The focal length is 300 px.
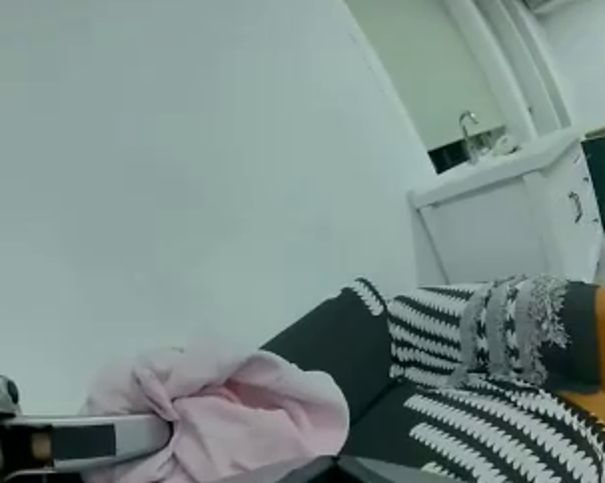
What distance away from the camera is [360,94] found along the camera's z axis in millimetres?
1098

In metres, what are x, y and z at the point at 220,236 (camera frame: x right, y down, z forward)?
(-0.207, -0.016, 0.770)

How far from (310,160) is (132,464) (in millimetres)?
885

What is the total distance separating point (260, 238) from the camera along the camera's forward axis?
81.6 cm

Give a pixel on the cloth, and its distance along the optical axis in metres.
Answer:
(210,416), 0.173 metres

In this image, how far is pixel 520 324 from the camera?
18.58 inches

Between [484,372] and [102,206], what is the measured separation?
95.1 cm

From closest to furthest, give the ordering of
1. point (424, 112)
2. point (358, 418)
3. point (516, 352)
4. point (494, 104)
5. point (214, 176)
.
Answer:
point (516, 352), point (358, 418), point (214, 176), point (424, 112), point (494, 104)

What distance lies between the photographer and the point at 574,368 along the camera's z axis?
39.2 cm

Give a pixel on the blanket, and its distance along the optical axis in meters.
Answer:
[508,436], 0.370 meters

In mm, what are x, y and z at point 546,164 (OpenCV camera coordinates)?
(657, -246, 687)

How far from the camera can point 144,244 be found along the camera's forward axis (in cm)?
68.9

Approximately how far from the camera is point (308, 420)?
0.20m

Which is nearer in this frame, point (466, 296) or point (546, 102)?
point (466, 296)

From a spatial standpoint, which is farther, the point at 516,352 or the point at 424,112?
the point at 424,112

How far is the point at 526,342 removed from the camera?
1.495ft

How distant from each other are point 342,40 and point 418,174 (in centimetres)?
60.9

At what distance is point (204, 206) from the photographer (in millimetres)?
769

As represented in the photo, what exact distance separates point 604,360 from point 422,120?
141.4cm
